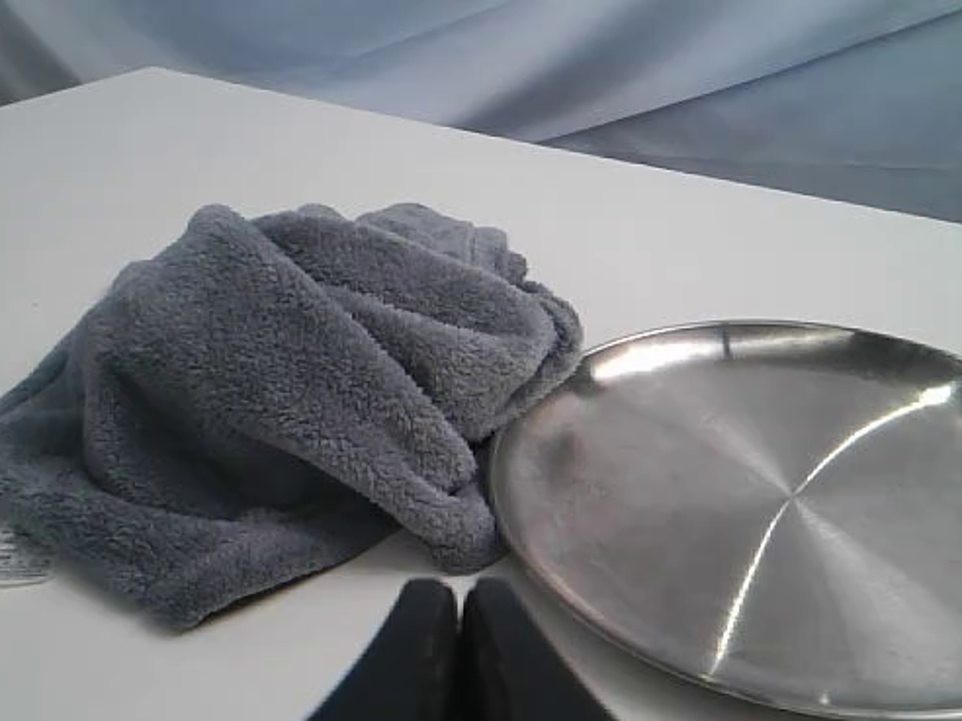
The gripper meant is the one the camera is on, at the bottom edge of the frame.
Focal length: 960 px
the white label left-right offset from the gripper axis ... 0.180 meters to the left
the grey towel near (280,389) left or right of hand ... left
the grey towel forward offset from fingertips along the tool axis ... 0.244 meters
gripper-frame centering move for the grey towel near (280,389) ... 0.061 meters to the left; 0.039 meters down
